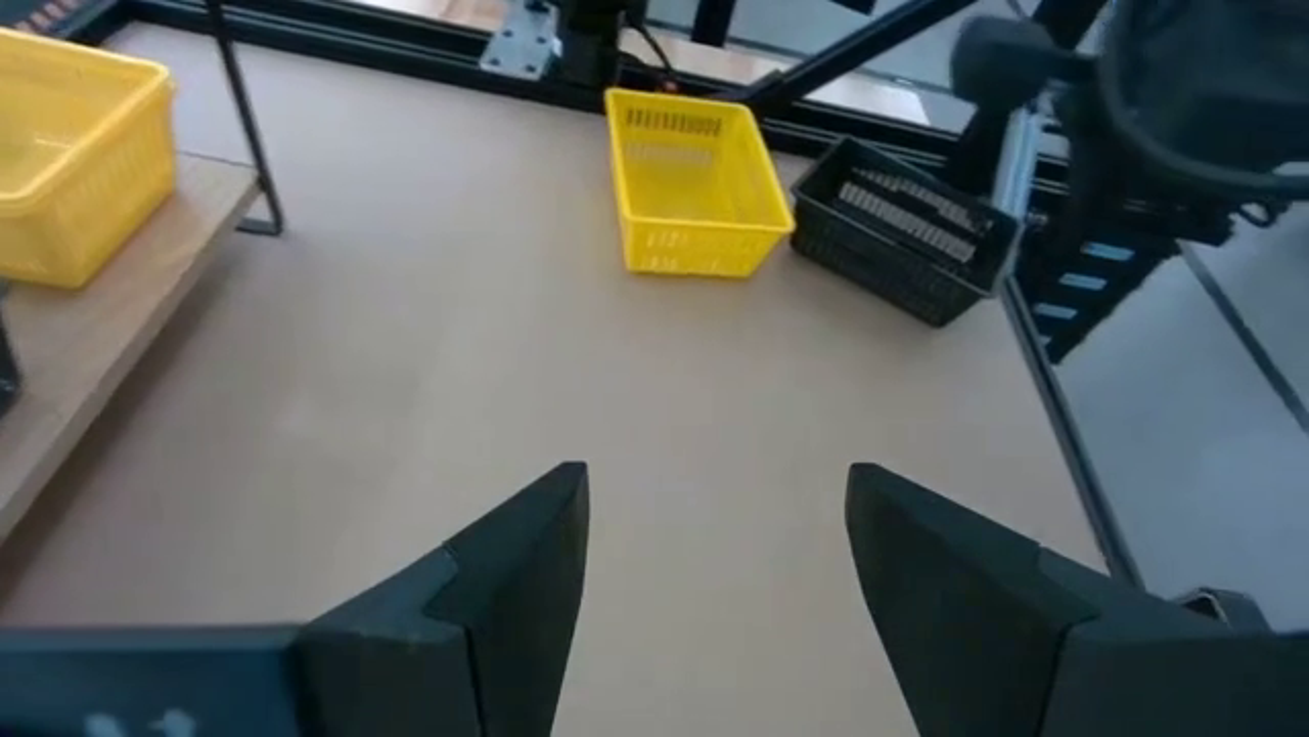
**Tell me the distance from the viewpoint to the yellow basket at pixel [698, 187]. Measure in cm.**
I'd say 56.4 cm.

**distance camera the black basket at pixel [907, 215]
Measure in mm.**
Its depth is about 561 mm.

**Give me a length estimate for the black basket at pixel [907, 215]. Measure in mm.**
close to 169 mm

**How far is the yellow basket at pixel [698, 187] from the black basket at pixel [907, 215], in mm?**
Best guess: 179 mm.

